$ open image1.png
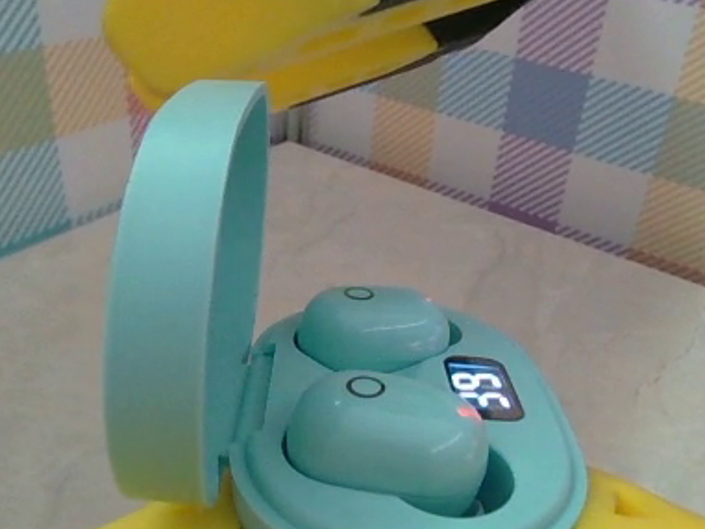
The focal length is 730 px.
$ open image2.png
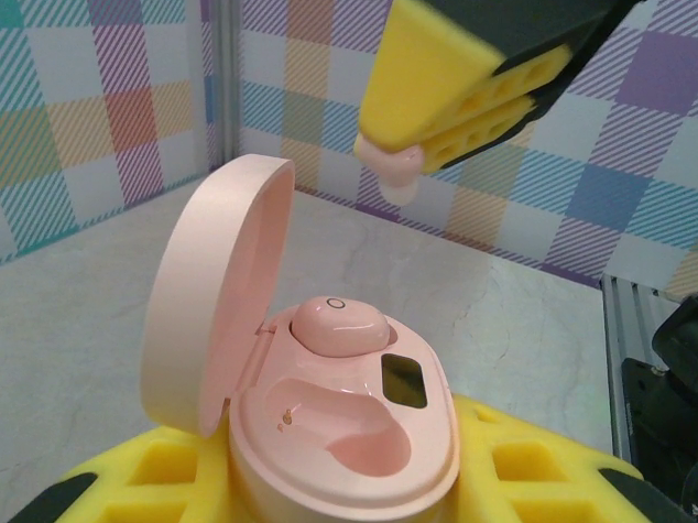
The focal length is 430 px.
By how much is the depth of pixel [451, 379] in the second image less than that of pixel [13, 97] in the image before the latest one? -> 19.7 cm
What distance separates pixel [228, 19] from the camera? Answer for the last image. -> 75.8 cm
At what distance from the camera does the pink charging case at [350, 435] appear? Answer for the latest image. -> 7.6 cm
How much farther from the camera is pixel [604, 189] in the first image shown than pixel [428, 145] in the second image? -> 65.1 cm
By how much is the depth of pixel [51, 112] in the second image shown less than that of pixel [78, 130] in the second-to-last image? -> 17.3 cm
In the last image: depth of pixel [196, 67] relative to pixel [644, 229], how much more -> 11.5 cm
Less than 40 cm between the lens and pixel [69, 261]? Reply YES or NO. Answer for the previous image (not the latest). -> NO
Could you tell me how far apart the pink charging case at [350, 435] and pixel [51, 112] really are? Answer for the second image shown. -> 66.0 cm
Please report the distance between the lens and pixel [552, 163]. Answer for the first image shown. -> 81.3 cm
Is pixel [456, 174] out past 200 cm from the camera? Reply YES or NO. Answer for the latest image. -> NO
